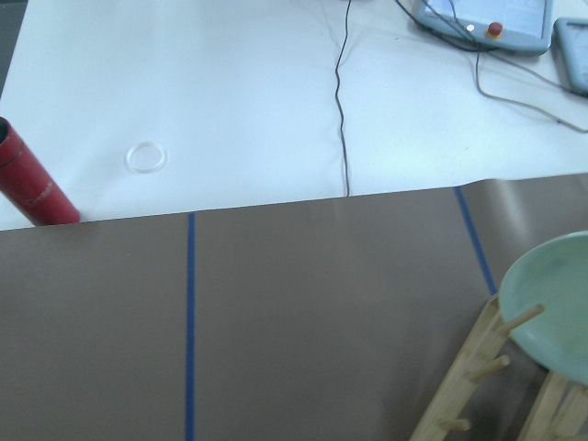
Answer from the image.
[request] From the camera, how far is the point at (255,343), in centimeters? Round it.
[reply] 53 cm
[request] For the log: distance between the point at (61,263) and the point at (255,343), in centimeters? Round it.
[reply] 28 cm
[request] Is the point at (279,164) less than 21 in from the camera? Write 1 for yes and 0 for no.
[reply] 0
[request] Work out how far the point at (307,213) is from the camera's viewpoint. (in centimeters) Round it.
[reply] 62 cm
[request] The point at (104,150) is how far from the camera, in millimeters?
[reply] 772 mm
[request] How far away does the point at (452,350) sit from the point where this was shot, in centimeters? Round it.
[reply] 54 cm
